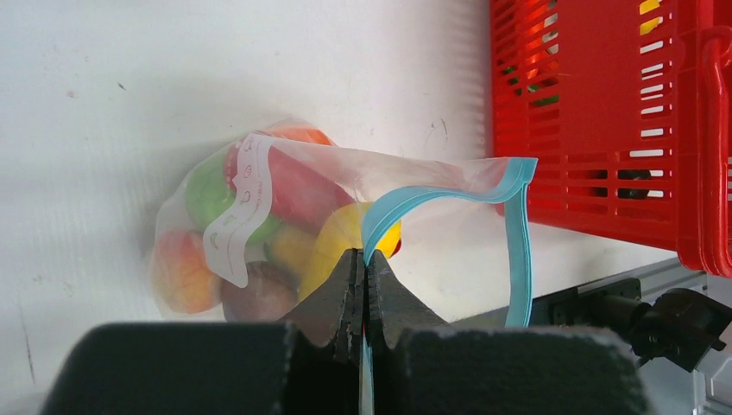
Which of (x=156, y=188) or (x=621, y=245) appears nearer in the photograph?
(x=156, y=188)

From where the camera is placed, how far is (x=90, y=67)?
0.29 meters

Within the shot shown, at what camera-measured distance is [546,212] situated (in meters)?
0.39

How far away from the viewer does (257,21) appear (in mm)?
348

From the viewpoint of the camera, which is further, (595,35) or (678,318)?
(678,318)

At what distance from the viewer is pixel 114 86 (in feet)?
0.98

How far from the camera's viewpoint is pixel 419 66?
0.42m

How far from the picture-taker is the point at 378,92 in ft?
1.31

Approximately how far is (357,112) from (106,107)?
0.763 ft

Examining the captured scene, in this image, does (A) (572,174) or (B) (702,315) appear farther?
(B) (702,315)

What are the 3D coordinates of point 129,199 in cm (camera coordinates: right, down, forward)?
(-23.5, -1.5, 30.5)

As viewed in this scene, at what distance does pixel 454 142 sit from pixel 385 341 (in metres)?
0.40

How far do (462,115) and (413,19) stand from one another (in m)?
0.13

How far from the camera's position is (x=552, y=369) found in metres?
0.03

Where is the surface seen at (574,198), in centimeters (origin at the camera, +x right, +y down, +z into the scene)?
(17.5, -1.7, 35.6)

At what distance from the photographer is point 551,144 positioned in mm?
374
